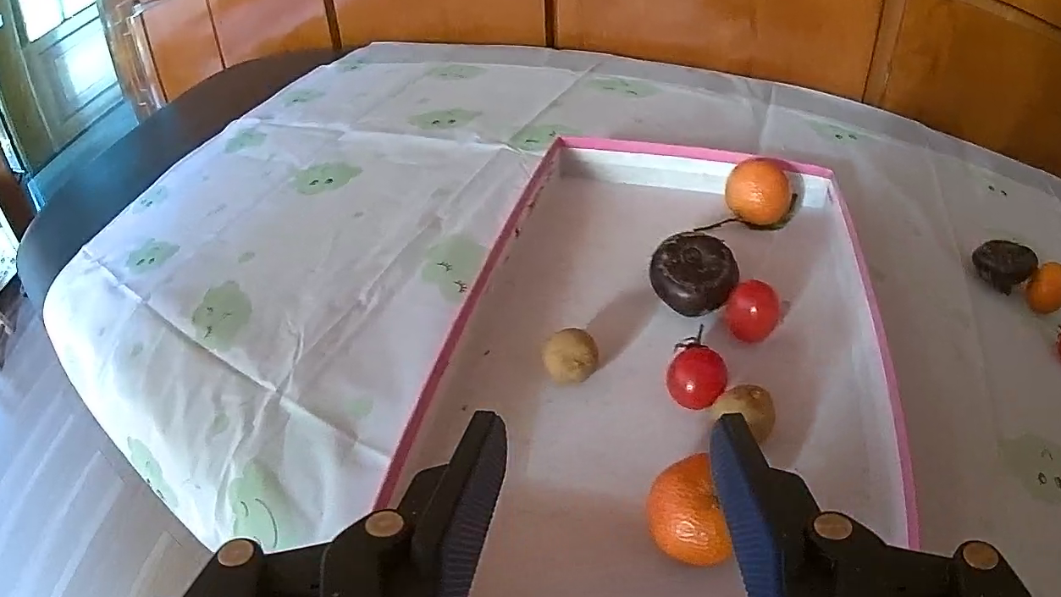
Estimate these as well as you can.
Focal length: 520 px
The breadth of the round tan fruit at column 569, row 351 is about two centimetres.
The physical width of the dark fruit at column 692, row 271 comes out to four centimetres.
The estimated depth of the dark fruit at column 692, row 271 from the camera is twenty-five centimetres.
